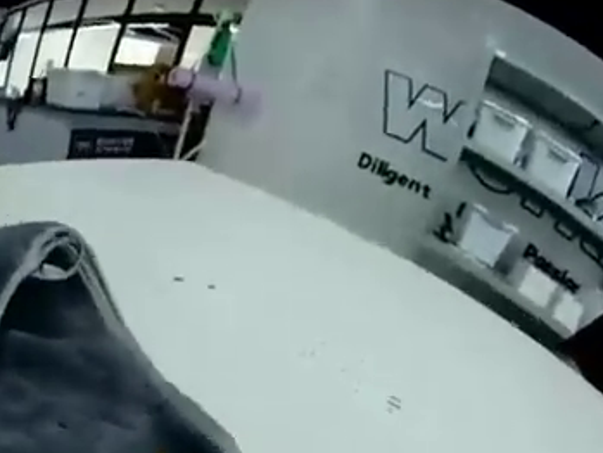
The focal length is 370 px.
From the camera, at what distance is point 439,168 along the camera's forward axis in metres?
2.331

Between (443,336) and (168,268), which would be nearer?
(168,268)

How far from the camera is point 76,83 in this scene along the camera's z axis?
1.746 meters

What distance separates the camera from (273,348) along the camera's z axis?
28.4cm

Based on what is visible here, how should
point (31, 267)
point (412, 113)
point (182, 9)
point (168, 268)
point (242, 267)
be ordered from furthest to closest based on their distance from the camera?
point (182, 9) > point (412, 113) > point (242, 267) > point (168, 268) > point (31, 267)

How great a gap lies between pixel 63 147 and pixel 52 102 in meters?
0.349

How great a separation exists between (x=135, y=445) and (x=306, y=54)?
8.769ft

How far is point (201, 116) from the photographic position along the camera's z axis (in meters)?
2.619

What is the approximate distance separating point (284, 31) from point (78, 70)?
4.620 feet

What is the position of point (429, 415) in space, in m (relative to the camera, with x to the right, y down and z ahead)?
(0.119, 0.155, 0.277)

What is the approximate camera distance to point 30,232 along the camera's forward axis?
17.7 cm

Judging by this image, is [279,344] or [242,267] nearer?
[279,344]

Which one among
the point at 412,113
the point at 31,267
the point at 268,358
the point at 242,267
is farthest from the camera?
the point at 412,113

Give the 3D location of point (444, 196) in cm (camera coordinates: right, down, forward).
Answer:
(95.3, -23.9, 231.8)

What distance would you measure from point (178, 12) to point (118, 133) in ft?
7.175

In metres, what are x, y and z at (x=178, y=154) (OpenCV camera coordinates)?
(-0.804, -0.516, 2.382)

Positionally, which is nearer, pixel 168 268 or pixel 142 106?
pixel 168 268

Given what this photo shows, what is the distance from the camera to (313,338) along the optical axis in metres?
0.325

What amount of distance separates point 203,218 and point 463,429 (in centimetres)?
44.0

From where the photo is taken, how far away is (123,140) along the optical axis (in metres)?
2.155

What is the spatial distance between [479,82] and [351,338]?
176.5cm

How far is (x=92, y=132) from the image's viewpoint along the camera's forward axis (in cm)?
189.5

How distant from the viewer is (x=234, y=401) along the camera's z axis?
0.682 ft
